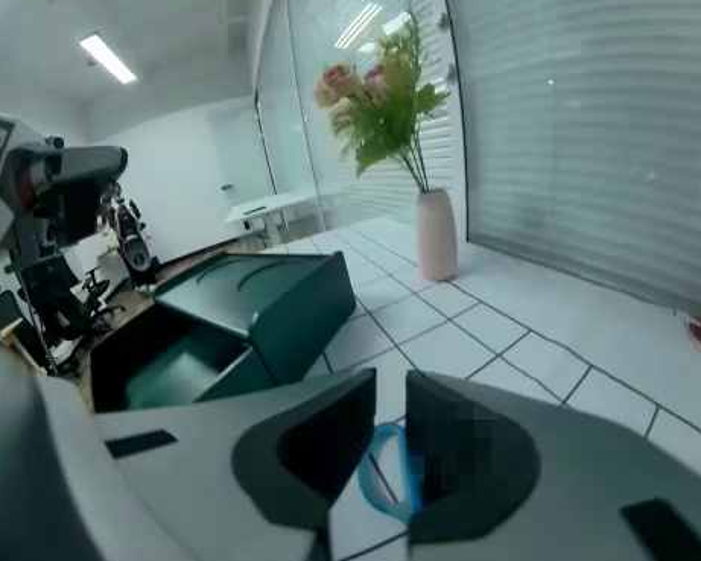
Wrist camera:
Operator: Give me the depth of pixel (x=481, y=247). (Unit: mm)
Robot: 393
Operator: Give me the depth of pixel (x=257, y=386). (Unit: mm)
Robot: 177
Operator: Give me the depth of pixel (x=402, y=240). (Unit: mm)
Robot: 499
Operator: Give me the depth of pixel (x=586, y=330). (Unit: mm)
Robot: 165
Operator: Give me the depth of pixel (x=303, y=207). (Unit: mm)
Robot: 1931
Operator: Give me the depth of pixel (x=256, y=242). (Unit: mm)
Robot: 3881
